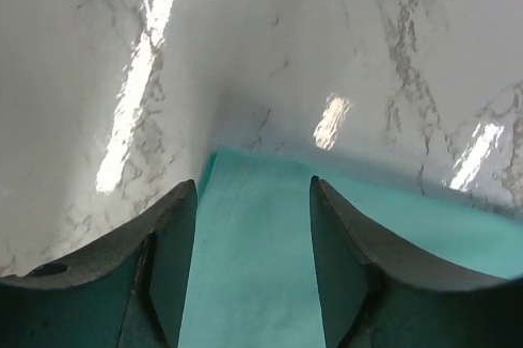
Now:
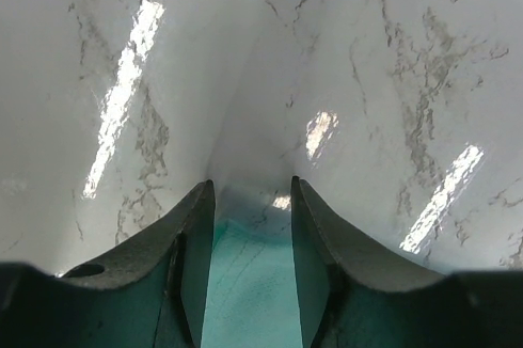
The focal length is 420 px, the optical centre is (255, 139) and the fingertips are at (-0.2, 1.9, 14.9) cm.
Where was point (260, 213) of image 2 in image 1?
[254, 134]
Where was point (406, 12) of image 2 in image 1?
out of view
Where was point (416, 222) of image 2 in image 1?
[407, 138]
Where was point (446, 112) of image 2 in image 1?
[427, 23]
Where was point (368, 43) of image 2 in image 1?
out of view
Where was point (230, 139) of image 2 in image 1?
[220, 60]
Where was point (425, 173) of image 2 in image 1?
[411, 86]
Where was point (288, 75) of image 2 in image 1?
out of view
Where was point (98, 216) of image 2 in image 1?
[103, 145]
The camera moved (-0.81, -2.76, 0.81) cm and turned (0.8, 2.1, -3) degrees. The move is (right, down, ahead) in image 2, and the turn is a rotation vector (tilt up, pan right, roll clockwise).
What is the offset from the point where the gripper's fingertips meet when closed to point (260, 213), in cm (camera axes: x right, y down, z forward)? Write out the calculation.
Match in image 1: (254, 134)
Lens distortion: small
Without the rotation = (254, 134) rotated by (-0.8, -2.1, 3) degrees = (239, 139)
Disparity in y = 139 - 213 = -74 px
Pixels from centre = 139 - 139 = 0 px
Depth = (focal length * move down - pixels from centre * move ahead) / disparity = (420 * (-2.76) - 0 * 0.81) / (-74) = (-1159.2 - 0) / (-74) = -1159.2 / (-74) = 15.7 cm
Right of the camera = (x - centre x) * depth / focal length = (260 - 255) * 15.7 / 420 = 0.2 cm
Down from the camera = (y - centre y) * depth / focal length = (213 - 139) * 15.7 / 420 = 2.8 cm
From the fingertips = (right, down, depth) - fingertips = (0.2, 2.8, 15.7) - (-0.2, 1.9, 14.9) = (0.4, 0.9, 0.8) cm
If I closed now, would that point be between the fingertips? maybe
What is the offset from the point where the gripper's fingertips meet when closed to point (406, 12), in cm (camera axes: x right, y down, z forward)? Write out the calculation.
Match in image 1: out of view, so can't triangulate
Depth by eye ≈ 13.4 cm
Right of the camera = (x - centre x) * depth / focal length = (406 - 255) * 13.4 / 420 = 4.8 cm
Down from the camera = (y - centre y) * depth / focal length = (12 - 139) * 13.4 / 420 = -4.1 cm
From the fingertips = (right, down, depth) - fingertips = (4.8, -4.1, 13.4) - (-0.2, 1.9, 14.9) = (5.0, -6.0, -1.5) cm
If I closed now, would that point be between the fingertips? no
